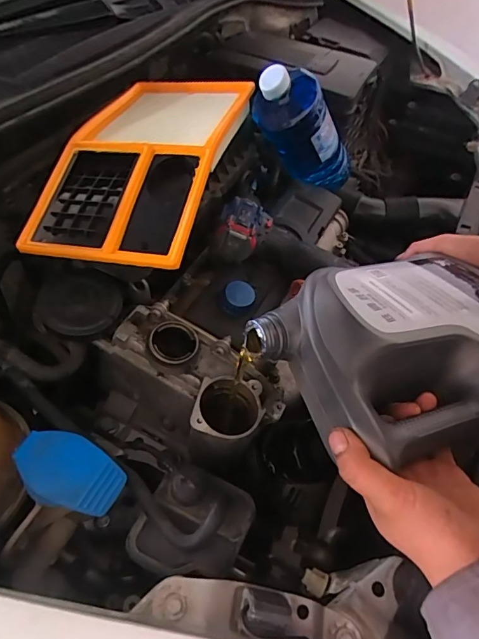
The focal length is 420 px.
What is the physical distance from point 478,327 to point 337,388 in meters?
0.156

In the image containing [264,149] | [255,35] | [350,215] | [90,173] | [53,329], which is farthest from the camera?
[255,35]

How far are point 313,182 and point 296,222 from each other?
10.4cm

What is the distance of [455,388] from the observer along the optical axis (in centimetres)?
36.2

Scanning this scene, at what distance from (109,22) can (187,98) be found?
0.608 feet

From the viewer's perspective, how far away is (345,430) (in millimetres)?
292

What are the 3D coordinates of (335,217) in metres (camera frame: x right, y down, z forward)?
(0.167, -0.177, 0.746)

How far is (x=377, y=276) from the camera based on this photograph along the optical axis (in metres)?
0.426

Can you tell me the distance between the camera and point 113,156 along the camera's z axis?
520 millimetres

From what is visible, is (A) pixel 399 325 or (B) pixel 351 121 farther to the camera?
(B) pixel 351 121

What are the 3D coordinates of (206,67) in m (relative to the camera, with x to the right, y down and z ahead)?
(-0.066, -0.503, 0.871)

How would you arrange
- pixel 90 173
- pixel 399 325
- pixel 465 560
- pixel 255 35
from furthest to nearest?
pixel 255 35 > pixel 90 173 > pixel 399 325 > pixel 465 560

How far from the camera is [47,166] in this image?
2.372 ft

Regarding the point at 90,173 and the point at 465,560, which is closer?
the point at 465,560

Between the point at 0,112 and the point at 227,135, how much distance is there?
0.267 meters

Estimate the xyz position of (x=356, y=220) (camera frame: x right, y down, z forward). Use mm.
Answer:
(224, -189, 823)

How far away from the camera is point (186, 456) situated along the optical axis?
550 millimetres

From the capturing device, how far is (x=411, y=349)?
13.55 inches

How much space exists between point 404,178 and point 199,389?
3.456 ft

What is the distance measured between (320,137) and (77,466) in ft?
1.851

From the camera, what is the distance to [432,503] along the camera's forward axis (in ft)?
0.852

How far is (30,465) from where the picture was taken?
0.360 meters

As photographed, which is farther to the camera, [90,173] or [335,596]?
[90,173]
